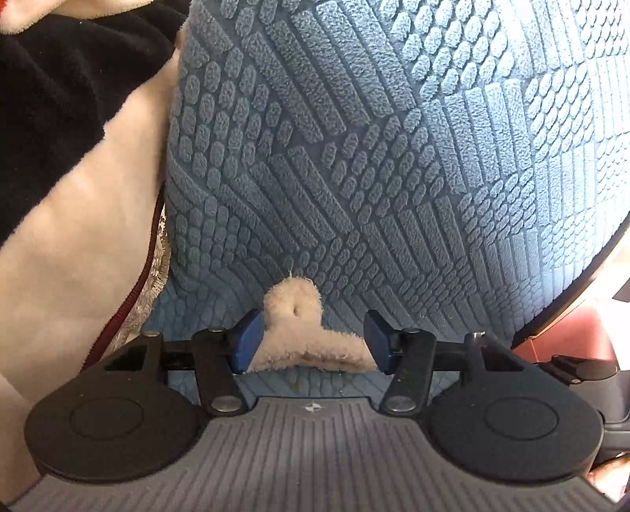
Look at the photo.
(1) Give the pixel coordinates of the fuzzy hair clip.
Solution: (303, 343)
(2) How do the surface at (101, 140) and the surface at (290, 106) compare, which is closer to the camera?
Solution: surface at (101, 140)
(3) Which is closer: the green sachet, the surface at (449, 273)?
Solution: Not in the image.
